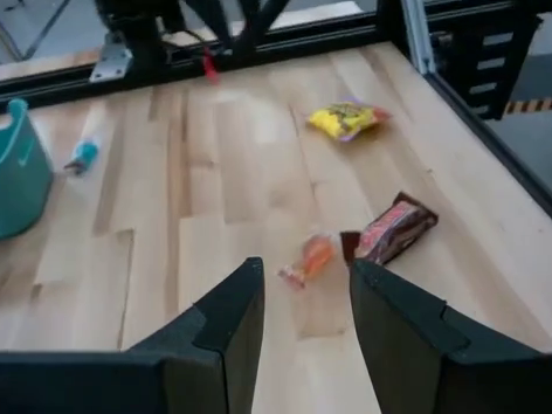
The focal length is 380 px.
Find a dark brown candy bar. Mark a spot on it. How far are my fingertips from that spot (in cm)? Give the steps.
Where the fingertips would meet: at (308, 273), depth ≈ 11.0 cm
Dark brown candy bar: at (393, 232), depth ≈ 29.6 cm
Forward = object depth - fingertip depth = 29.6 - 11.0 = 18.6 cm
Right of the fingertips ≈ 8.4 cm
Down from the fingertips ≈ 0.1 cm
Straight-line distance = √(forward² + right² + down²) = √(18.6² + 8.4² + 0.1²) = 20.4 cm
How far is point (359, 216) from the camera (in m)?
0.341
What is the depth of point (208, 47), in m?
0.567
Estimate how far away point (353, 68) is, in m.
0.523
